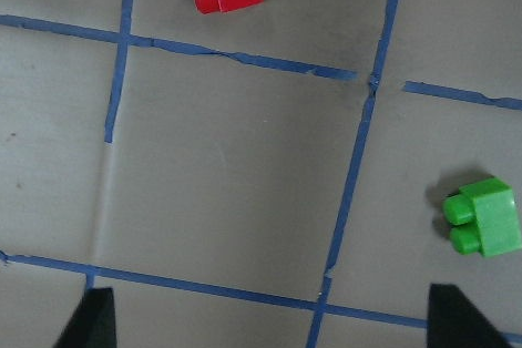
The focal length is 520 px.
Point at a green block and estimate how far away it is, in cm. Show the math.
Location: (483, 215)
Edge pixels: (474, 184), (491, 255)
Apparent span = √((491 - 474)² + (255 - 184)²) = 73 px
Physical span ≈ 6.7 cm
Depth = focal length × physical span / apparent span = 520 × 6.7 / 73 = 47.7 cm
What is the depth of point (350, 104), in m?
0.487
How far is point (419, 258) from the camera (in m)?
0.517
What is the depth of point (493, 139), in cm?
49.1
